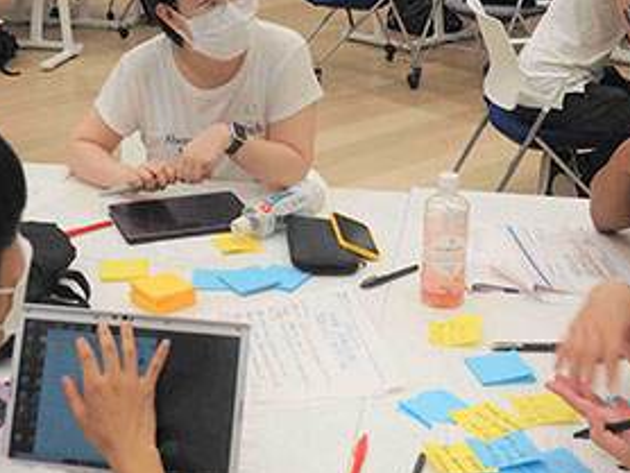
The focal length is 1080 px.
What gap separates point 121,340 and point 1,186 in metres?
0.44

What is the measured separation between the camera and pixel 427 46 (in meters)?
6.84

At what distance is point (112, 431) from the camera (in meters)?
1.32

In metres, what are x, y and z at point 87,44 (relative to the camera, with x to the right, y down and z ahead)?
(-1.52, -1.28, 7.07)

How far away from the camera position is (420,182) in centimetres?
472

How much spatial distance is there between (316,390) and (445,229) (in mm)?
411

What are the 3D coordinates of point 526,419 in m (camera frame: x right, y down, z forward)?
(0.31, 0.27, 1.64)

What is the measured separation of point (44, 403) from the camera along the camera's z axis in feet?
4.70

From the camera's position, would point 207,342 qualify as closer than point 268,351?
Yes

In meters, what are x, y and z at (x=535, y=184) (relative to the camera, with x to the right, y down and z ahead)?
(0.97, -0.23, 4.78)

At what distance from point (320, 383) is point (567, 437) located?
380 millimetres

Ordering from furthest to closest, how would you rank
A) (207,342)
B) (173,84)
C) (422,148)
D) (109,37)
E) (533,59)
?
(109,37)
(422,148)
(533,59)
(173,84)
(207,342)

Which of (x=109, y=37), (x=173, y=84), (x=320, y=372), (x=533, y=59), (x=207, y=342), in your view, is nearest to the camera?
(x=207, y=342)

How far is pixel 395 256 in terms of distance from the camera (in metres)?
2.18

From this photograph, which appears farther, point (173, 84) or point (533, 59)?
point (533, 59)

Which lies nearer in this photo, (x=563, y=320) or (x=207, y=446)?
(x=207, y=446)

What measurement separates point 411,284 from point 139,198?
0.71 m

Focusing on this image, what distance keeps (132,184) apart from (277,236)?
0.39 meters

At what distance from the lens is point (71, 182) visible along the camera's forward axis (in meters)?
2.53

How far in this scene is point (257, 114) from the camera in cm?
266

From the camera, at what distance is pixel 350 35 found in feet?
21.4

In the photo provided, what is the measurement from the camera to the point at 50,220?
2.31 metres

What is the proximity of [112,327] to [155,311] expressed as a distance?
507 millimetres
